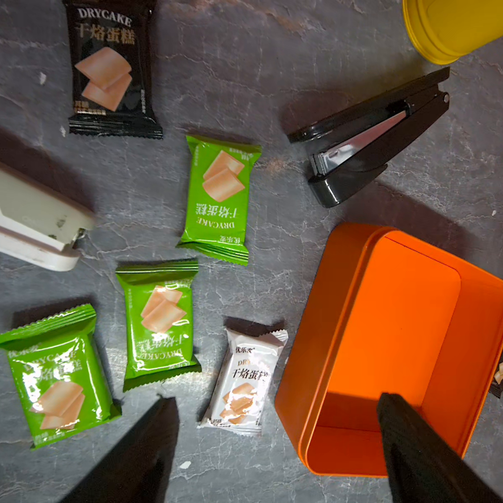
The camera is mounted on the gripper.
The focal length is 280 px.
Which is the closer one to the gripper tips, the black packet located at 110,23 or the white packet located at 233,413?
the white packet
Please report the left/right offset of the green packet located at 60,379 from the gripper. Give it in millimeters.
left 141 mm
Would the gripper still be short of the green packet located at 60,379 after advancing 30 mm in the direction it points? Yes or no?
yes
